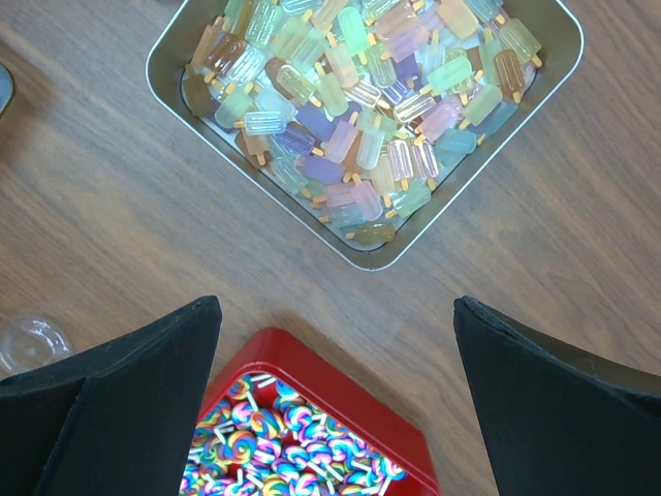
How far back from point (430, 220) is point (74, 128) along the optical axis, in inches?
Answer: 1.5 in
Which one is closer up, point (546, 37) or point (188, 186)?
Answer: point (546, 37)
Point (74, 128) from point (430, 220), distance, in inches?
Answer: 10.0 in
